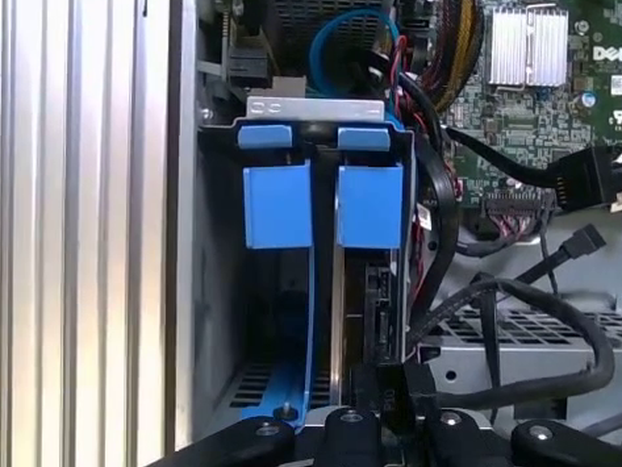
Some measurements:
**How far is the drive cage @ (518, 328) from where the picture was taken?**
approximately 10 inches

**I'm trying to tell which is farther from the camera, pixel (422, 126) or pixel (178, 365).**
pixel (422, 126)

**Can you tell if pixel (0, 240) is closer to the camera than pixel (257, 167)? Reply YES or NO.**
NO

**How far is the small dark plug @ (396, 388) from where the picture was taken?**
approximately 6 inches

**How far is pixel (445, 416) from me, looking through this camera?**
approximately 5 inches

**depth from camera for pixel (621, 300)**
approximately 12 inches

